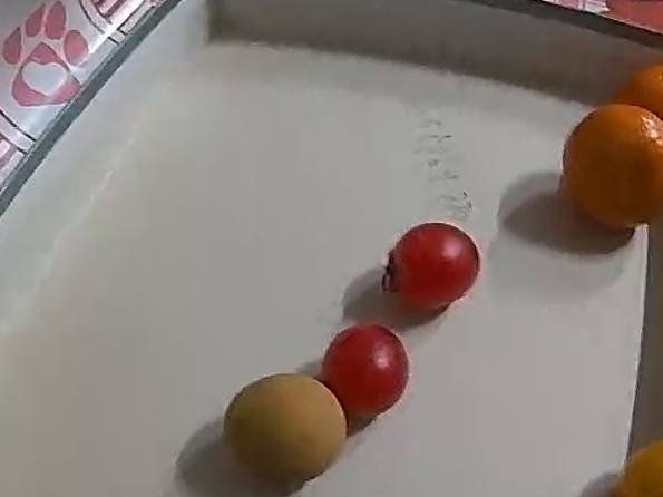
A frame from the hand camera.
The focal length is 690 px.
<question>Which is further off, the round tan-yellow fruit at x=282, y=422 or the white tray?</question>
<answer>the white tray</answer>
<question>Width across the round tan-yellow fruit at x=282, y=422, please.</question>
<answer>about 26 mm</answer>
<question>Checking: how far is the round tan-yellow fruit at x=282, y=422 from the white tray at x=214, y=216?</question>
<answer>about 89 mm</answer>
